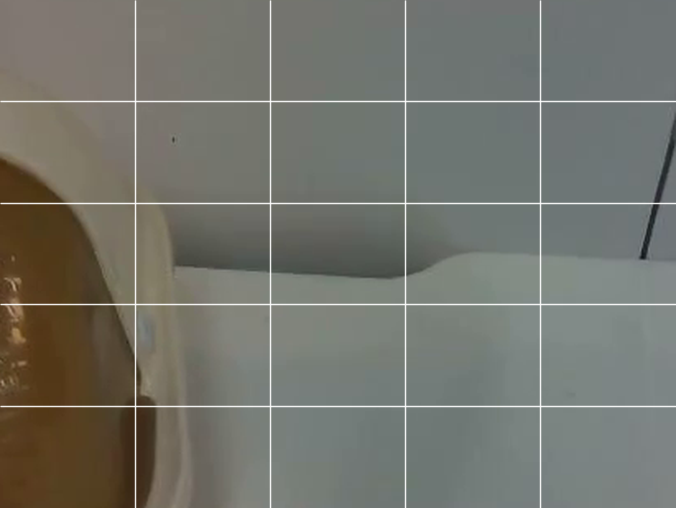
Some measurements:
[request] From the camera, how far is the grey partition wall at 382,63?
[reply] The distance from the camera to the grey partition wall at 382,63 is 55.0 centimetres.
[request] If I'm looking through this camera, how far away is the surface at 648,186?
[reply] The z-distance from the camera to the surface at 648,186 is 58.7 centimetres.
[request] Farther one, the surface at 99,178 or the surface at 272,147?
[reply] Of the surface at 99,178 and the surface at 272,147, the one with the larger depth is the surface at 272,147.
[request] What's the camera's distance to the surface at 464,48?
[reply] The depth of the surface at 464,48 is 53.7 centimetres.
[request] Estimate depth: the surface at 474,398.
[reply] The z-distance from the camera to the surface at 474,398 is 55.5 centimetres.
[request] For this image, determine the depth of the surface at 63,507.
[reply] The estimated depth of the surface at 63,507 from the camera is 34.2 centimetres.
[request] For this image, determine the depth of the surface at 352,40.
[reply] Along the camera's viewing axis, the surface at 352,40 is 54.2 centimetres out.
